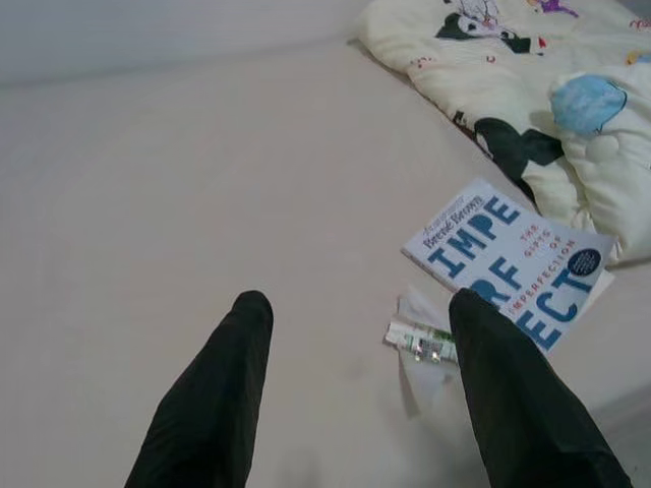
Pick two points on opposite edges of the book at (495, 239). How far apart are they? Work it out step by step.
Actual size ≈ 18.0 cm
Opposite edges: (446, 207), (586, 299)
Apparent size = √((586 - 446)² + (299 - 207)²) = 168 px
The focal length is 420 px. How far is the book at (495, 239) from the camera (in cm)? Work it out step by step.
Depth = focal length · actual size / apparent size = 420 · 18.0 / 168 = 45.0 cm
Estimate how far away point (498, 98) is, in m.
0.63
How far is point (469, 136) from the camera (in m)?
0.64
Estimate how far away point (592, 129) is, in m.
0.48
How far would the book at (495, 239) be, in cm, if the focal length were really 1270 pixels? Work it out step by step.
Depth = focal length · actual size / apparent size = 1270 · 18.0 / 168 = 136.1 cm
